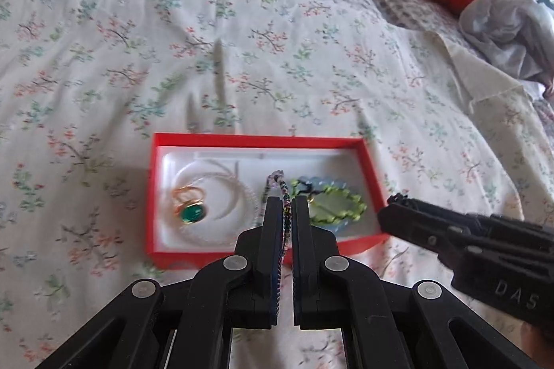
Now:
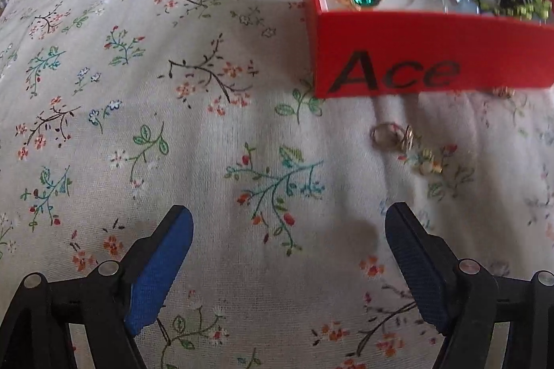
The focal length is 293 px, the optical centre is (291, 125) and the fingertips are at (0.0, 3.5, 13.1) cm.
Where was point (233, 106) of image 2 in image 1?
[107, 270]
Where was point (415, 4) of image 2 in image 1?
[234, 212]
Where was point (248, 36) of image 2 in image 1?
[116, 208]
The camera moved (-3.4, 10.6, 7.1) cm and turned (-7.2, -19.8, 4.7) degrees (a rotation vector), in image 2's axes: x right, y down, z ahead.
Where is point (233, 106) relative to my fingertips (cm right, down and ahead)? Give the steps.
Same point in image 1: (107, 270)
Lens distortion: too large to triangulate
Depth by eye ≈ 15.1 cm
Right of the camera = (x − centre x) × depth ÷ focal length = (233 − 291) × 15.1 ÷ 293 = -3.0 cm
Down from the camera = (y − centre y) × depth ÷ focal length = (106 − 125) × 15.1 ÷ 293 = -1.0 cm
Offset = (right, down, depth) − fingertips = (-3.0, -1.0, 15.1) − (0.0, 3.5, 13.1) = (-3.0, -4.5, 2.0) cm
Would the fingertips close on that exact spot? no
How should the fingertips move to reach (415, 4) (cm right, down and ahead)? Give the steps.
Same point in image 1: (234, 212)
Lens distortion: too large to triangulate
Depth by eye ≈ 14.5 cm
Right of the camera ≈ 7.1 cm
Down from the camera ≈ -6.8 cm
Offset = (right, down, depth) − fingertips = (7.1, -6.8, 14.5) − (0.0, 3.5, 13.1) = (7.1, -10.3, 1.4) cm
Would the fingertips close on that exact spot? no
